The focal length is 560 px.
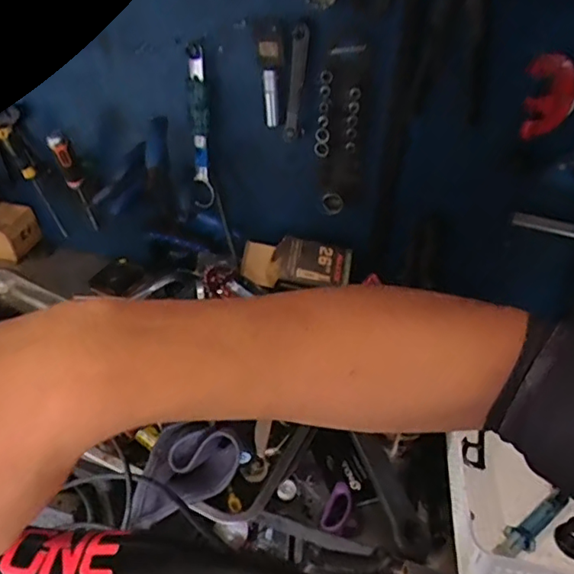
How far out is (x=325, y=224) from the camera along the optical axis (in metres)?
0.869

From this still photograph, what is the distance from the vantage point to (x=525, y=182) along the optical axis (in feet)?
2.480

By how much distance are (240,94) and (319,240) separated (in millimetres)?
252

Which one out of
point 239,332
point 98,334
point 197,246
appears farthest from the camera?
point 197,246

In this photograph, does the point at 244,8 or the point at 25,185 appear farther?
the point at 25,185

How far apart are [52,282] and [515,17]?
960 mm

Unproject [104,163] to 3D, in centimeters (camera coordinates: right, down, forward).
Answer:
(-33.2, -22.5, 101.8)

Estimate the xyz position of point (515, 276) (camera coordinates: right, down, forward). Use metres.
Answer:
(0.335, -0.015, 0.816)

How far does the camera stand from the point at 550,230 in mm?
771

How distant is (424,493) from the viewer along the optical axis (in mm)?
719

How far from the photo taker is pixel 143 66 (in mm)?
880

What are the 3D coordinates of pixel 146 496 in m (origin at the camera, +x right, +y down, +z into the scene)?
(-0.148, 0.220, 0.584)

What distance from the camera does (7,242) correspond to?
1.088 m

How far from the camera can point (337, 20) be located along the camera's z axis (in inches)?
28.85

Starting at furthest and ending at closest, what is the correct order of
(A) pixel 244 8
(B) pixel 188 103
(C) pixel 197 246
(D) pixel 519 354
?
(C) pixel 197 246
(B) pixel 188 103
(A) pixel 244 8
(D) pixel 519 354

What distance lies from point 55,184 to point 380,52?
2.179 feet

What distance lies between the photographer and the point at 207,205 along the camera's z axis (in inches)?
37.75

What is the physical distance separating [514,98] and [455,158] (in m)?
0.109

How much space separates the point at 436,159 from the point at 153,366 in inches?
26.20

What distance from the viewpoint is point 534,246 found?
0.790m

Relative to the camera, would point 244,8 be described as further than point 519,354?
Yes

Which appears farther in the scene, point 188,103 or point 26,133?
point 26,133

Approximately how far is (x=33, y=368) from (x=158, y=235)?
2.734 feet
